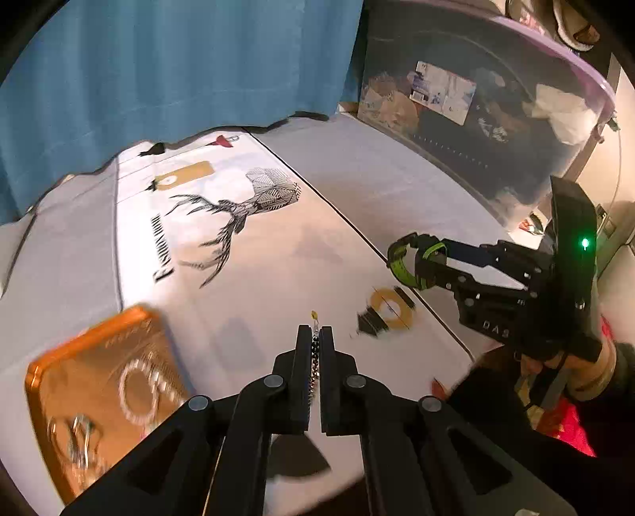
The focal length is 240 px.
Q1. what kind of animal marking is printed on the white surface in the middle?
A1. a deer or stag with antlers, drawn in black lines

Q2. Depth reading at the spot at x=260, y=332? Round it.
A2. 23 cm

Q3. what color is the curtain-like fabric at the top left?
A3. it's blue.

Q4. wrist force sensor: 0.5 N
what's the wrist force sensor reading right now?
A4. the wrist force sensor reads 0.5 N.

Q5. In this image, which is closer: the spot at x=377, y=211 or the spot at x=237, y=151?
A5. the spot at x=377, y=211

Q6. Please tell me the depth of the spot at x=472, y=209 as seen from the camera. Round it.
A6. 43 cm

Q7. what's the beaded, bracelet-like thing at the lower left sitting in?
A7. a shiny orange tray

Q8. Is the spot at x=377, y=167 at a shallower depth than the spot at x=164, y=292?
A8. no

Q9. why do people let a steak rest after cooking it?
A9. resting helps the meat hold on to its juices when you cut it.

